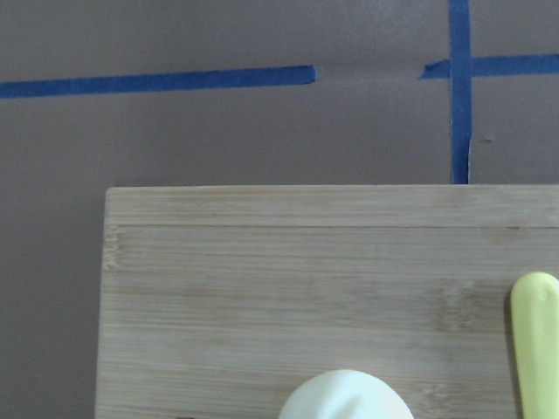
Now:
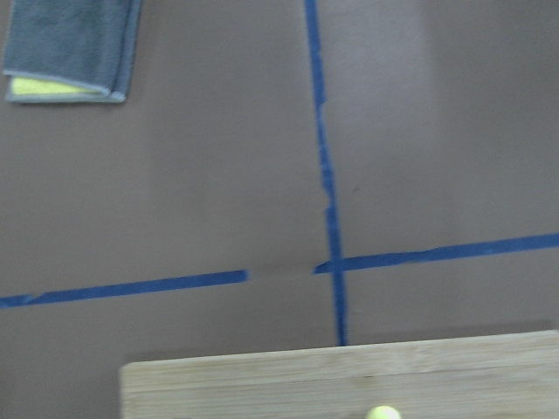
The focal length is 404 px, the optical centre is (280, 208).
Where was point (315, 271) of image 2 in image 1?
[425, 74]
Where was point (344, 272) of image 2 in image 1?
[473, 79]
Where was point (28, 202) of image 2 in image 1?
out of view
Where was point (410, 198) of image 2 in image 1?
out of view
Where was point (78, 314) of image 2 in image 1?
[48, 117]
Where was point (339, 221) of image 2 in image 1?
[474, 1]
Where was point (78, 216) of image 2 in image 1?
out of view
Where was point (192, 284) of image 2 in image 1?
[230, 82]
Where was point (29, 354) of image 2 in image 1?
out of view
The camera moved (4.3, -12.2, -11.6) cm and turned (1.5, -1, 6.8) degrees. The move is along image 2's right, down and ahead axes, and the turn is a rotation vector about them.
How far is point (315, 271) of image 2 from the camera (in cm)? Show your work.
In image 1: (425, 74)
Lens distortion: small
Corrected for the turn = (425, 74) rotated by (-1.5, 1, -6.8) degrees = (415, 68)
Parallax in y = 68 - 271 = -203 px
Pixels from centre = 68 - 208 = -140 px
Depth = (focal length × move down - pixels from centre × move ahead) / parallax = (404 × (-12.2) - (-140) × (-11.6)) / (-203) = (-4928.8 - 1624) / (-203) = -6552.8 / (-203) = 32.3 cm
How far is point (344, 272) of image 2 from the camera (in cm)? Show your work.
In image 1: (473, 79)
Lens distortion: small
Corrected for the turn = (473, 79) rotated by (-1.5, 1, -6.8) degrees = (464, 67)
Parallax in y = 67 - 272 = -205 px
Pixels from centre = 67 - 208 = -141 px
Depth = (focal length × move down - pixels from centre × move ahead) / parallax = (404 × (-12.2) - (-141) × (-11.6)) / (-205) = (-4928.8 - 1635.6) / (-205) = -6564.4 / (-205) = 32.0 cm
